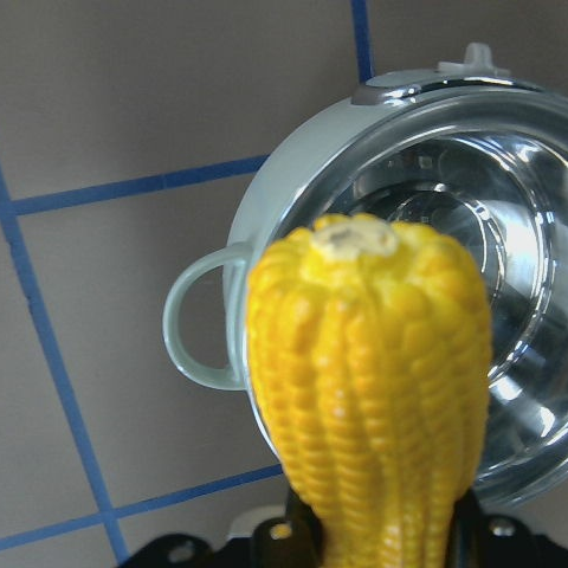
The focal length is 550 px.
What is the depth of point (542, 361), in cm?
36.5
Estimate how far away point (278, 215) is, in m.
0.25
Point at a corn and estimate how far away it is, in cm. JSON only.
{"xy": [368, 318], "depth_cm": 10.4}
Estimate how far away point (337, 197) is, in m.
0.26
